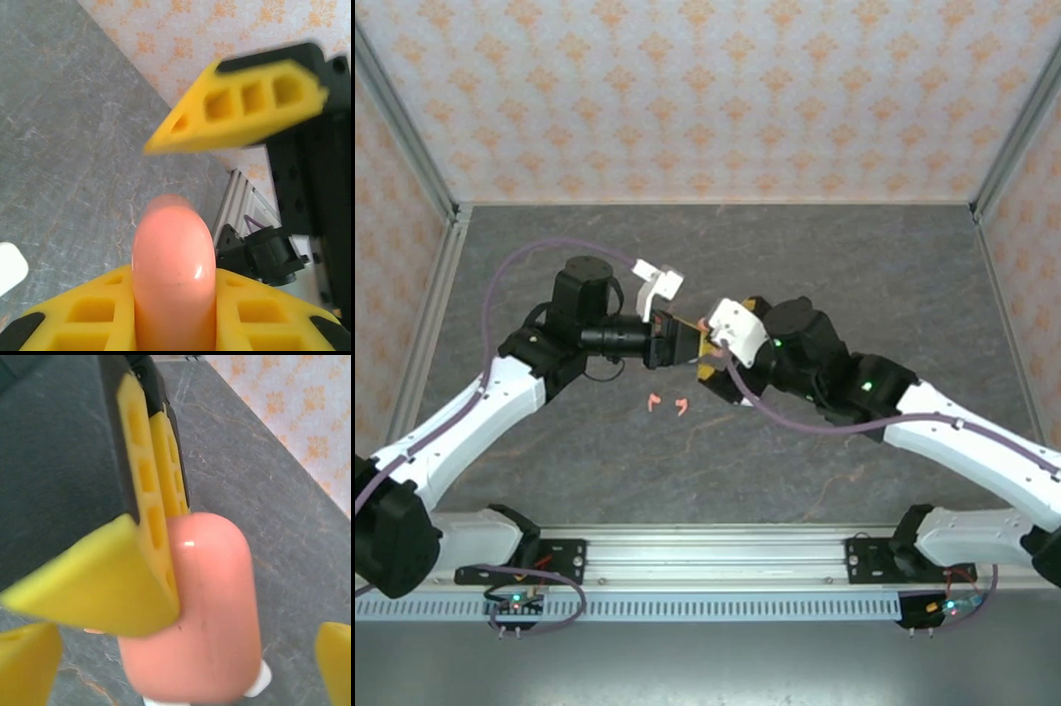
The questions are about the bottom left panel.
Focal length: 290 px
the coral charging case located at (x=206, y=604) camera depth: 7.7 cm
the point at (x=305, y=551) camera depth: 46.7 cm
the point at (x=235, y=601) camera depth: 7.8 cm
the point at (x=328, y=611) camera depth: 41.7 cm
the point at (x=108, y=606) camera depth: 6.5 cm
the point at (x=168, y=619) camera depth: 7.4 cm
